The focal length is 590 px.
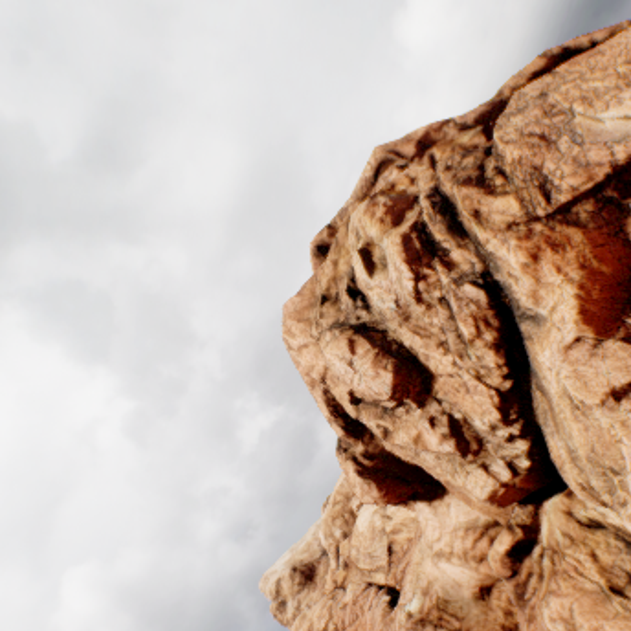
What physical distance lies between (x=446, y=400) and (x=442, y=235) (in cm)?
546

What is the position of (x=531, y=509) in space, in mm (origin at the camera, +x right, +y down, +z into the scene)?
(8007, 7115, 20836)

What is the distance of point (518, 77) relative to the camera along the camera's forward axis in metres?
31.4

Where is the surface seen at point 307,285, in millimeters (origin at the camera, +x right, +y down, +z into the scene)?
(-189, -1212, 27673)

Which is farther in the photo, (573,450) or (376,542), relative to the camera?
(376,542)

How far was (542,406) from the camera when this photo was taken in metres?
18.2

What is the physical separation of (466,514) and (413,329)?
408 inches

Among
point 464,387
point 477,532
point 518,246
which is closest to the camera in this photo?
point 518,246

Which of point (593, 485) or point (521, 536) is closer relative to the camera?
point (593, 485)

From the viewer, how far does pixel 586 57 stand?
23.5 meters

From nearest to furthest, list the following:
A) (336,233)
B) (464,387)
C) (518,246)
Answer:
(518,246) → (464,387) → (336,233)

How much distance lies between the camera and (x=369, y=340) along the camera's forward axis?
68.3 ft

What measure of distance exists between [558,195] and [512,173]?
6.92 ft

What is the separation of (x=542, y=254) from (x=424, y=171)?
8.18m

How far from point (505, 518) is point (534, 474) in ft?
18.4

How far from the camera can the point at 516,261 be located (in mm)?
17665

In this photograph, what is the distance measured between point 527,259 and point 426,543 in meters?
14.7

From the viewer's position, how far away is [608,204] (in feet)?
60.9

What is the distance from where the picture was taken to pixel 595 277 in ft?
56.0

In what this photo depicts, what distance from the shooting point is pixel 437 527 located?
25.7m

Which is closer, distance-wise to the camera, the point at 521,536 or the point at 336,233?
the point at 521,536

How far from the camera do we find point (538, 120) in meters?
21.4

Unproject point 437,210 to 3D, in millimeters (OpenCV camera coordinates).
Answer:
(4341, -3455, 21204)
